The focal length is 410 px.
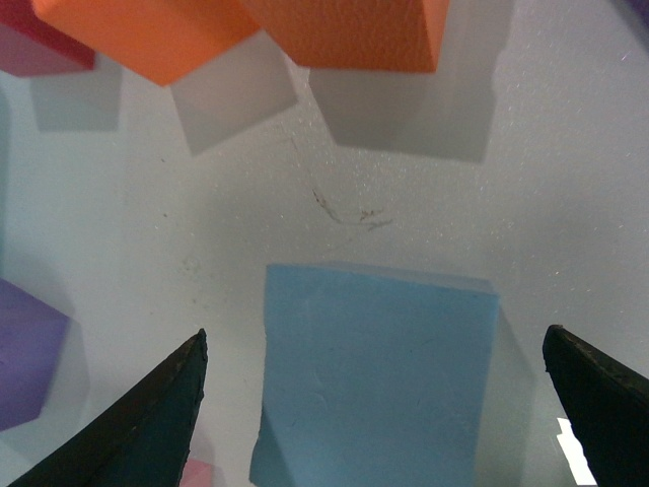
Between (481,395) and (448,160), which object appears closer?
(481,395)

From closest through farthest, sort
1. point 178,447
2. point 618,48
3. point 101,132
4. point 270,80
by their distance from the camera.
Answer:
point 178,447
point 618,48
point 270,80
point 101,132

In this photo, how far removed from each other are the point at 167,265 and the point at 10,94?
0.504 feet

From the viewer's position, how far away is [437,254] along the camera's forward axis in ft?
0.50

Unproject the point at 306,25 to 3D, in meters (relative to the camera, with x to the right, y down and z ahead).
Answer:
(-0.006, -0.074, 0.134)

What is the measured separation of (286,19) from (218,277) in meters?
0.11

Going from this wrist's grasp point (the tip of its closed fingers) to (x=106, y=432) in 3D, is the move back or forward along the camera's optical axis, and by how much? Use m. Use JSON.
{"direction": "back", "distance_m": 0.033}

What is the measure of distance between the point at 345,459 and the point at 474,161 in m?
0.11

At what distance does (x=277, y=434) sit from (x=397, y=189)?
0.10 metres

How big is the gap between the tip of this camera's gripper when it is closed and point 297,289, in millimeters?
19

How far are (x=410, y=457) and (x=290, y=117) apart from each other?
138mm

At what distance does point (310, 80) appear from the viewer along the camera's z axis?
6.77 inches

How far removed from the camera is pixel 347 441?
99 millimetres

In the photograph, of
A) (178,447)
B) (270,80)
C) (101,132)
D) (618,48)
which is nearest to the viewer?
(178,447)

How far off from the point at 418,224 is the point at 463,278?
1.04 inches

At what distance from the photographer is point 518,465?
14.3 cm

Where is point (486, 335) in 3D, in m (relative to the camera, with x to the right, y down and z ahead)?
(0.036, 0.019, 0.089)

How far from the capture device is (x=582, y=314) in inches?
5.43

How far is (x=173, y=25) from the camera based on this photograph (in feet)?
0.53

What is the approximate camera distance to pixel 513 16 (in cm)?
14.6

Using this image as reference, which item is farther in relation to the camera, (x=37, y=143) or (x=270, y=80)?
(x=37, y=143)

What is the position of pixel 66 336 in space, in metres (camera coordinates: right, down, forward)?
(-0.142, 0.048, 0.219)

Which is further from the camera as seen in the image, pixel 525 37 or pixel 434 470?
pixel 525 37

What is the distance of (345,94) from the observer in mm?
167

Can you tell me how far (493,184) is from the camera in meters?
0.15

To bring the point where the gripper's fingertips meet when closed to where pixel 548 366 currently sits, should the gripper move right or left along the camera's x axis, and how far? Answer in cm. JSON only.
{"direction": "right", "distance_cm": 4.7}

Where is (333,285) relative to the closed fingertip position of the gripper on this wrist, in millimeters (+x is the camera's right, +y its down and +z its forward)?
(-6, -13, 1)
